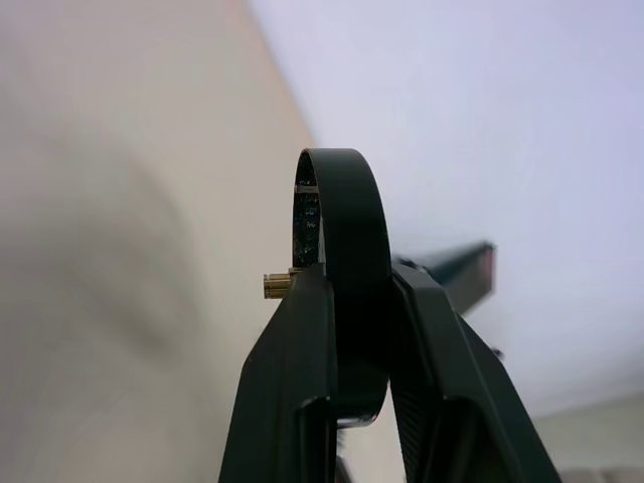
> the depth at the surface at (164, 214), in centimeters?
21.0 cm.
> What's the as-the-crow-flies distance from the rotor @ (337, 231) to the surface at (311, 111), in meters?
0.510 m.
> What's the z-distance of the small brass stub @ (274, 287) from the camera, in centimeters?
11.4 cm.
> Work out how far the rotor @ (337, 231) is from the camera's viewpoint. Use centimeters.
8.2 cm.
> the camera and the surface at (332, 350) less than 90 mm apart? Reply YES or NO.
YES.
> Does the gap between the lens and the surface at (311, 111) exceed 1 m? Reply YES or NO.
NO.
